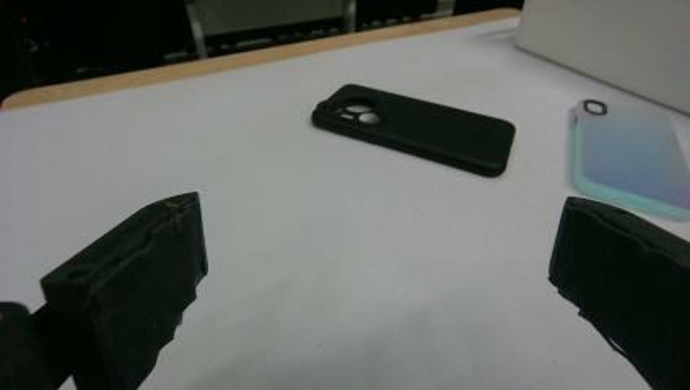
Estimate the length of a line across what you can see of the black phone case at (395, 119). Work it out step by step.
Real size ~ 15.6 cm
Edge pixels: (328, 100), (508, 152)
Apparent size = sqrt((508 - 328)**2 + (152 - 100)**2) = 187 px
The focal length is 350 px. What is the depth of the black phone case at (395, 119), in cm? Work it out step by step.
Distance from the camera = focal length * real size / apparent size = 350 * 15.6 / 187 = 29.2 cm
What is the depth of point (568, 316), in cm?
18.0
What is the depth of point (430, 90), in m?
0.366
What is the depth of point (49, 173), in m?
0.254
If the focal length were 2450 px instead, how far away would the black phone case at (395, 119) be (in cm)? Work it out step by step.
Distance from the camera = focal length * real size / apparent size = 2450 * 15.6 / 187 = 204.4 cm
